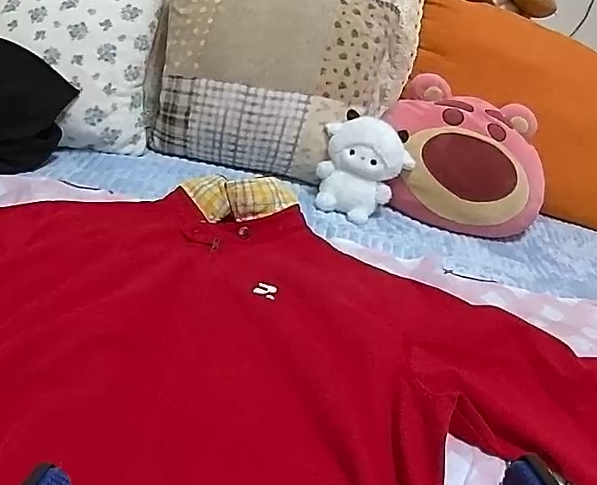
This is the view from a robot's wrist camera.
the surface at column 417, row 418 z-depth = 44.0 centimeters
farther from camera (the surface at column 479, row 152 vs the surface at column 566, row 191) = the surface at column 566, row 191
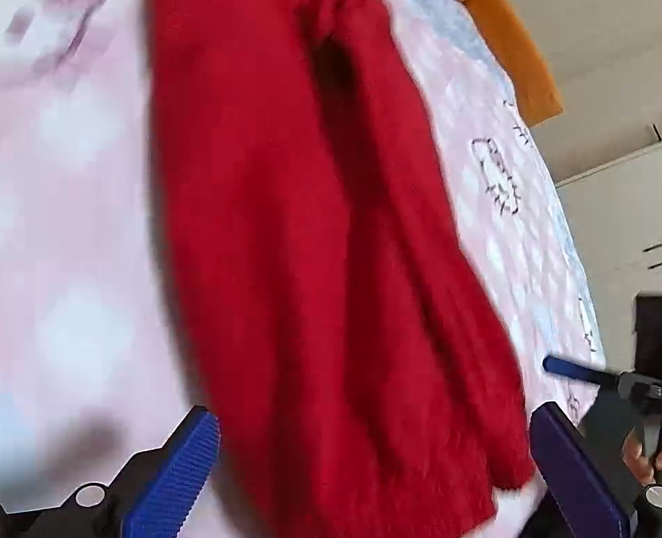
the surface at column 49, row 268 z-depth = 14.3 centimeters
farther from camera (the surface at column 508, row 256 vs the surface at column 336, row 349) = the surface at column 508, row 256
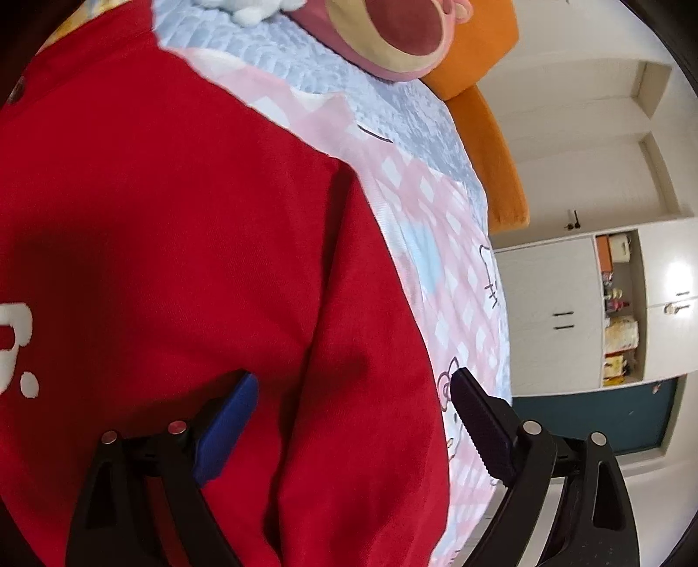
the surface at column 280, row 431 z-depth = 11.9 centimeters
farther from camera (the surface at column 130, row 283 vs the surface at column 540, row 238) = the surface at column 540, row 238
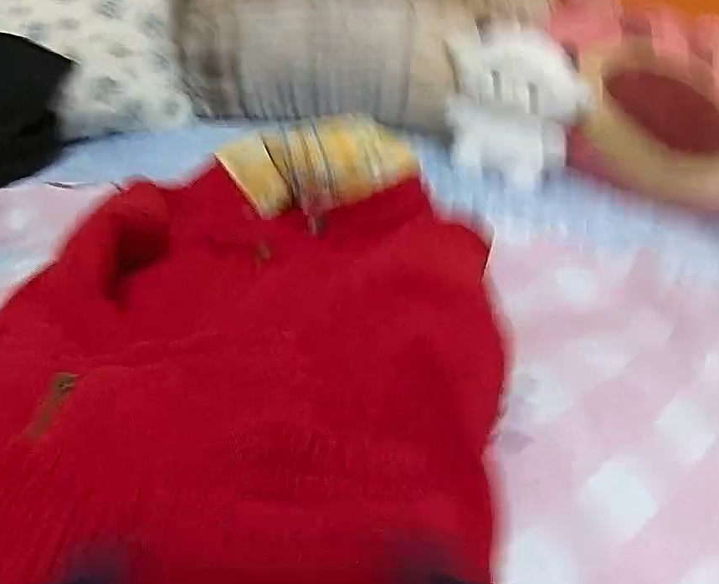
the surface at column 155, row 420 z-depth = 19.2 centimeters
farther from camera (the surface at column 290, row 73 vs the surface at column 610, row 529) = the surface at column 290, row 73
